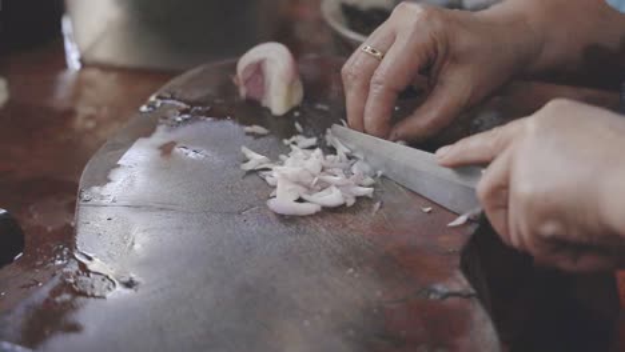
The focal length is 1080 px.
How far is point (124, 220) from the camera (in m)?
0.877
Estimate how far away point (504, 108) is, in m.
1.054
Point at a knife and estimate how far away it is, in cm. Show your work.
Pixel: (415, 170)
Edges: (331, 130), (478, 202)
Span in pixels = sqrt((478 - 331)^2 + (202 - 130)^2) = 164 px
True span: about 13.8 cm
Depth = focal length * true span / span in pixels = 1080 * 13.8 / 164 = 90.9 cm
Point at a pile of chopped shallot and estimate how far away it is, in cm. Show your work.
Pixel: (313, 176)
Edges: (241, 167), (378, 176)
Span in pixels = sqrt((378 - 241)^2 + (176 - 167)^2) = 137 px
True span: about 11.7 cm
Depth = focal length * true span / span in pixels = 1080 * 11.7 / 137 = 92.2 cm
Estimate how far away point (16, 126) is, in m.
1.163
